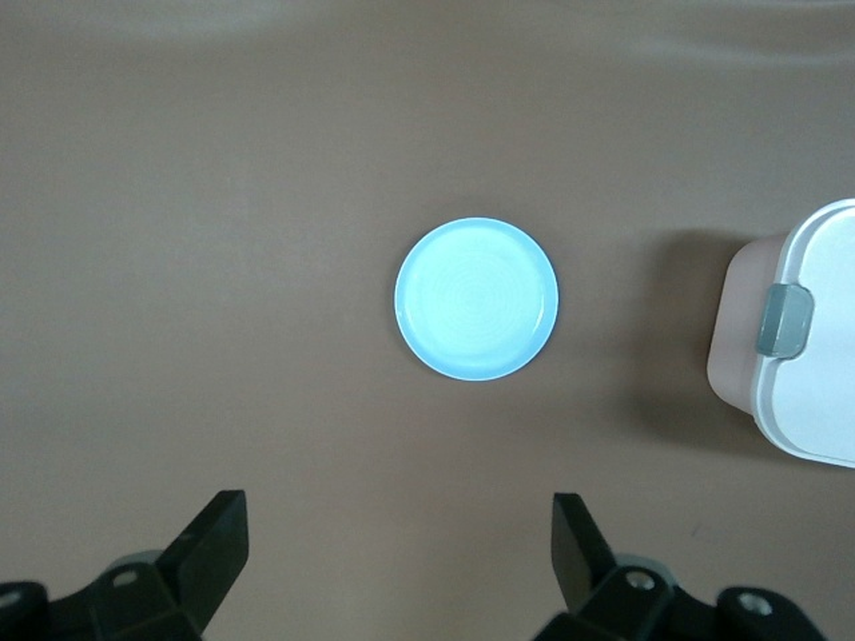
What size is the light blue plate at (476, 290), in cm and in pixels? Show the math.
Real size ≈ 18.7 cm
Edges: (394, 299), (557, 299)
Size in pixels = 557 − 394 = 163 px
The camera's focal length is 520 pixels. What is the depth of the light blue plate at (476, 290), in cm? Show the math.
Depth = focal length × real size / size in pixels = 520 × 18.7 / 163 = 59.7 cm
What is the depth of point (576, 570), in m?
0.12
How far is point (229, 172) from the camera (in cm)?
59.8
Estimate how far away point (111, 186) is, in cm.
60.0
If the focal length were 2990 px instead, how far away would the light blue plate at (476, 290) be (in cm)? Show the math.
Depth = focal length × real size / size in pixels = 2990 × 18.7 / 163 = 343.0 cm
